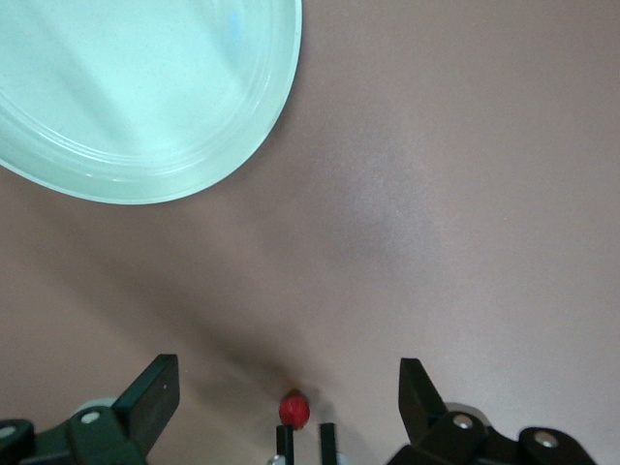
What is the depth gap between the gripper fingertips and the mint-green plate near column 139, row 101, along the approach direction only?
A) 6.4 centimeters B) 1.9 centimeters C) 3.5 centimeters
A
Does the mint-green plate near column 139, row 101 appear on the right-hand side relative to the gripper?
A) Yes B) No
B
